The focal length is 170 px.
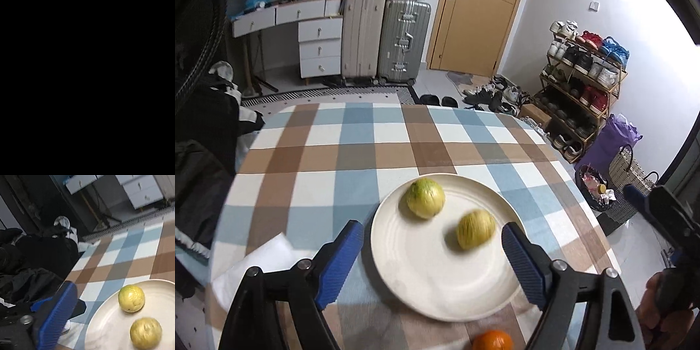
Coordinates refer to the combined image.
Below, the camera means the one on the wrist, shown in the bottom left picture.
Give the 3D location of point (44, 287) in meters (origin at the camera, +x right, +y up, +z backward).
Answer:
(-0.205, -0.114, -0.770)

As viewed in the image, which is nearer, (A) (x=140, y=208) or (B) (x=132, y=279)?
(B) (x=132, y=279)

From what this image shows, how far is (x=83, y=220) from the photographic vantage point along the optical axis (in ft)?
7.491

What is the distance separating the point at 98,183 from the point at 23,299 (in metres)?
2.086

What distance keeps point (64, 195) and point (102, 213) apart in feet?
2.360

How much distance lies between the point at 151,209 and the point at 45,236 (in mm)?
1478

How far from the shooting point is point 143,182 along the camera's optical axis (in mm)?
1711

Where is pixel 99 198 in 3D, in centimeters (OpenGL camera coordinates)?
(14.8, 96.1, -245.3)

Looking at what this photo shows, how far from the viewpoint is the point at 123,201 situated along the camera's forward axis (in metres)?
2.349

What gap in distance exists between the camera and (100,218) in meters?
2.494

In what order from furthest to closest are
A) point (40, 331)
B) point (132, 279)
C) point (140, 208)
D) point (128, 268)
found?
1. point (140, 208)
2. point (128, 268)
3. point (132, 279)
4. point (40, 331)

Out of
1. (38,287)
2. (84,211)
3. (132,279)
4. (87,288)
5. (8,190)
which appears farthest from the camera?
(8,190)

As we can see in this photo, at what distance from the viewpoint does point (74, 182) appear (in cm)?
199.8

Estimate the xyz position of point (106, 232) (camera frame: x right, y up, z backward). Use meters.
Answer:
(0.238, 0.390, -2.173)

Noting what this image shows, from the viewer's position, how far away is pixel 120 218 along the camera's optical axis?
2256 millimetres

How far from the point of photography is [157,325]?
0.232 meters

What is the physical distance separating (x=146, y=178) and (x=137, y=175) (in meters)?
0.100

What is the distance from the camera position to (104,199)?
246.4 centimetres

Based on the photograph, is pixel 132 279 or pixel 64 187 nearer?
pixel 132 279

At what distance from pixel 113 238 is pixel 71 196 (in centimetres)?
177.4

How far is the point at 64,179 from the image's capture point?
7.063ft

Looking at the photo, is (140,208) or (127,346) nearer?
(127,346)

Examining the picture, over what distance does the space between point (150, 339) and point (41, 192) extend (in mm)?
2404
